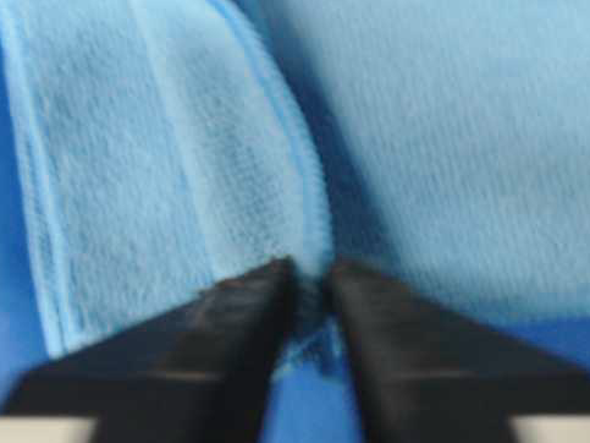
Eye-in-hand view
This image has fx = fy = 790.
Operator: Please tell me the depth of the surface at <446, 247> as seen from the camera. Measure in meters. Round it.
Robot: Estimated at 0.18 meters.
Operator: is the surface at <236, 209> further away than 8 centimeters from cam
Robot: Yes
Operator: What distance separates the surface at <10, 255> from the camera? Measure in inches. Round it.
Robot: 8 inches or so.
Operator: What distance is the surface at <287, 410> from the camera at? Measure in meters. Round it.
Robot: Somewhere near 0.19 meters.
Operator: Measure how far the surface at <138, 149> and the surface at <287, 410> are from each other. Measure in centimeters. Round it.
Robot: Roughly 7 centimeters.
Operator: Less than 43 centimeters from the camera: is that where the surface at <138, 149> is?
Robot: Yes
